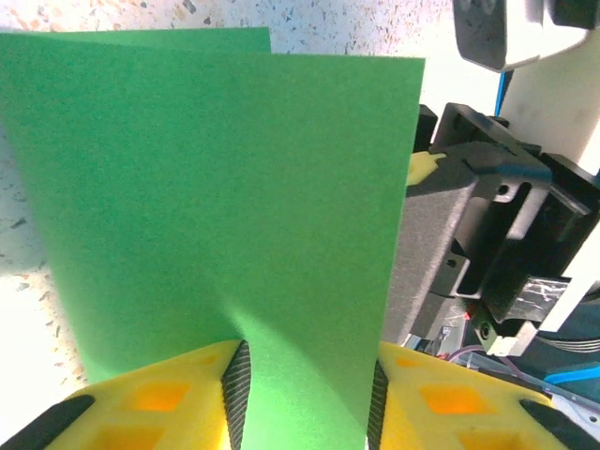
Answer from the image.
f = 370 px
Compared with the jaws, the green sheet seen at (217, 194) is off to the left.
